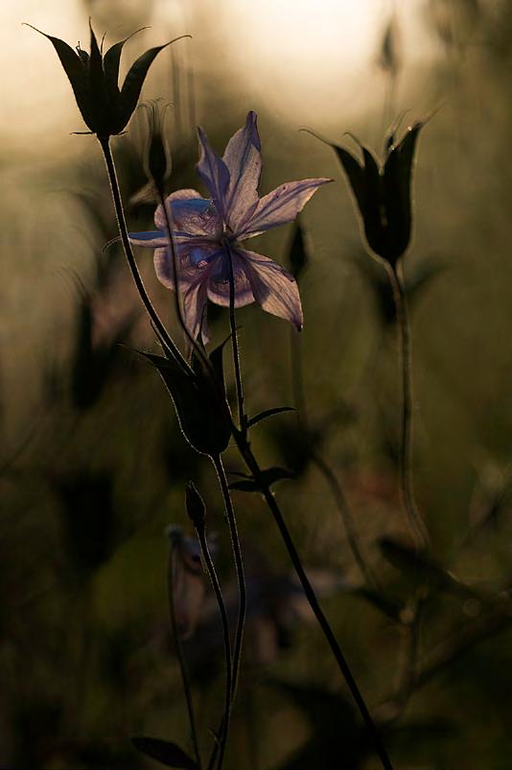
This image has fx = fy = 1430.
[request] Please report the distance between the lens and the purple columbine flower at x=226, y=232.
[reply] 316mm.
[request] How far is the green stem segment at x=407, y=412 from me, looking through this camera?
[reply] 335mm.
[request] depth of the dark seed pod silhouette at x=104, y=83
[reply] 278mm.
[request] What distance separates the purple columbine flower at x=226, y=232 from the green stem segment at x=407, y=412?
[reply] 61mm.
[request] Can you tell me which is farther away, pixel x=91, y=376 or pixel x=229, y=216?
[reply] Pixel x=91, y=376.
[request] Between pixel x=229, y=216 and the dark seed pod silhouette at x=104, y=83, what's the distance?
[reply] 48mm.
